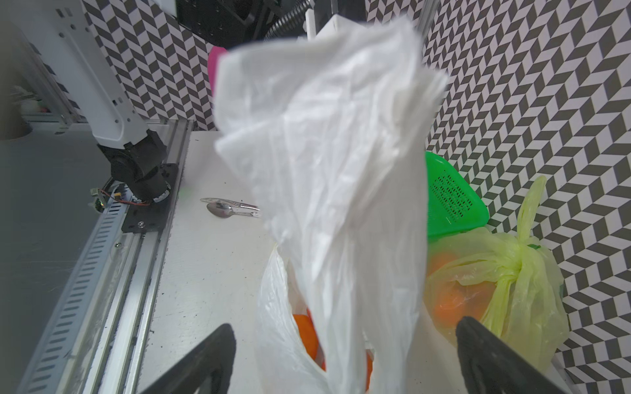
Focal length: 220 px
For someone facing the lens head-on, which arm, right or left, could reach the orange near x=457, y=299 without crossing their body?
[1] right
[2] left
2
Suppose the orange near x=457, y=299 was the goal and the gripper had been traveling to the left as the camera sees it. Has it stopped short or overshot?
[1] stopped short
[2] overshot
2
